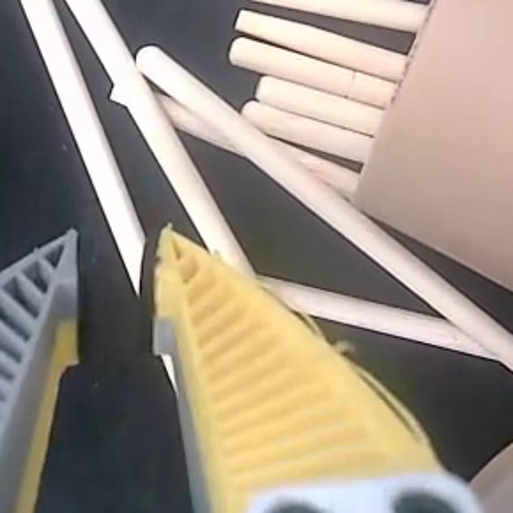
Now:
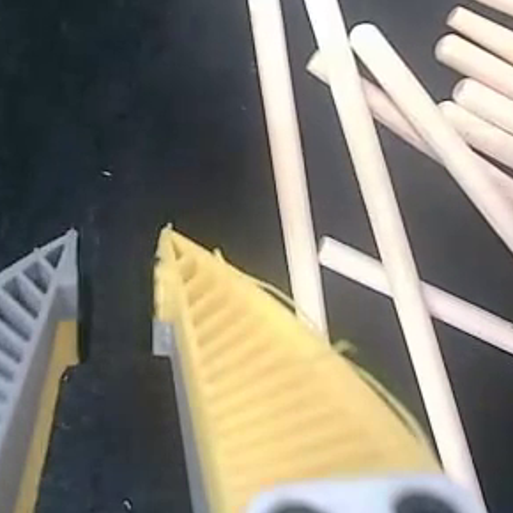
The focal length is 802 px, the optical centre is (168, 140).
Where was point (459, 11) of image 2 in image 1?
[243, 14]
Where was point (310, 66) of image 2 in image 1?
[112, 96]
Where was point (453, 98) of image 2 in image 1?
[256, 97]
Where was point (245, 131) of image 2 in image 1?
[67, 169]
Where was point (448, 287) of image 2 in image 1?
[288, 276]
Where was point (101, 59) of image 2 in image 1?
out of view
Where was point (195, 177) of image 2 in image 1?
[30, 222]
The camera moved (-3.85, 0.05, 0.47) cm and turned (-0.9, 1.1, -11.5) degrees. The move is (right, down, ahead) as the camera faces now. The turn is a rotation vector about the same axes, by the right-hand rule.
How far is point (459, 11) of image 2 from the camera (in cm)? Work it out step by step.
Same point in image 1: (243, 14)
Lens distortion: small
Corrected for the turn = (243, 14) rotated by (0.9, -1.1, 11.5) degrees = (253, 17)
Shift in x = 253 - 459 = -206 px
Pixels from centre = 253 - 168 = 85 px
Depth = (focal length · move right - pixels from centre · move ahead) / shift = (802 · (-3.85) - 85 · 0.47) / (-206) = (-3087.7 - 39.95) / (-206) = -3127.65 / (-206) = 15.2 cm
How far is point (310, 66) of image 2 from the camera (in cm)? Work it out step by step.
Same point in image 1: (112, 96)
Lens distortion: small
Corrected for the turn = (112, 96) rotated by (0.9, -1.1, 11.5) degrees = (108, 72)
Shift in x = 108 - 310 = -202 px
Pixels from centre = 108 - 168 = -60 px
Depth = (focal length · move right - pixels from centre · move ahead) / shift = (802 · (-3.85) - (-60) · 0.47) / (-202) = (-3087.7 - (-28.2)) / (-202) = -3059.5 / (-202) = 15.1 cm
